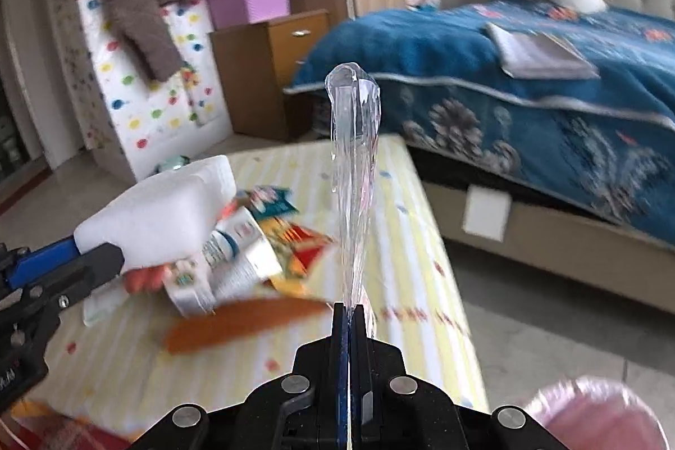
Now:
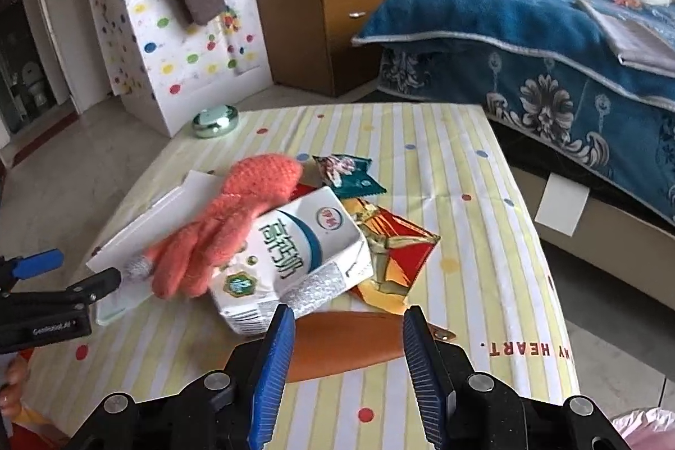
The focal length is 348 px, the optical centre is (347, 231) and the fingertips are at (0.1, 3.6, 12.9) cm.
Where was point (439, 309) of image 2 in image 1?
[331, 291]
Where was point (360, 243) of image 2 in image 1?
[266, 245]
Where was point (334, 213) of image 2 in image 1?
[248, 226]
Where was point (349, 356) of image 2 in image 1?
[260, 325]
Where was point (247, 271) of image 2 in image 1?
[190, 271]
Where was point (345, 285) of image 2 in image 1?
[257, 276]
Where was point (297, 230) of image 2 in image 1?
[224, 240]
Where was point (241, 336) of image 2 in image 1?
[186, 316]
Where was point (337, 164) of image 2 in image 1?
[260, 193]
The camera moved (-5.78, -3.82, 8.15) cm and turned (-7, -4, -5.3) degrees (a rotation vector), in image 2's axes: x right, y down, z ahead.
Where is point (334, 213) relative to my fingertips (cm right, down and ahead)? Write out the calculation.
Match in image 1: (248, 226)
Lens distortion: too large to triangulate
Depth by eye ≈ 22.8 cm
Right of the camera = (x - centre x) · depth / focal length = (334 - 347) · 22.8 / 348 = -0.9 cm
Down from the camera = (y - centre y) · depth / focal length = (213 - 231) · 22.8 / 348 = -1.2 cm
From the fingertips = (right, down, depth) - fingertips = (-0.9, -1.2, 22.8) - (0.1, 3.6, 12.9) = (-1.0, -4.8, 9.9) cm
Would closing now pinch that exact spot? no
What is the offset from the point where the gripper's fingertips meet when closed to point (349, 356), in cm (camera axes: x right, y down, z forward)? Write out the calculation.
Match in image 1: (260, 325)
Lens distortion: small
Corrected for the turn = (260, 325) rotated by (7, 4, 5.3) degrees = (281, 273)
Disparity in y = 273 - 356 = -83 px
Pixels from centre = 273 - 231 = 42 px
Depth = (focal length · move down - pixels from centre · move ahead) / disparity = (348 · (-3.82) - 42 · 8.15) / (-83) = (-1329.36 - 342.3) / (-83) = -1671.66 / (-83) = 20.1 cm
Right of the camera ≈ 0.1 cm
Down from the camera ≈ 7.6 cm
From the fingertips = (right, down, depth) - fingertips = (0.1, 7.6, 20.1) - (0.1, 3.6, 12.9) = (0.0, 4.0, 7.2) cm
Would closing now pinch that exact spot? no
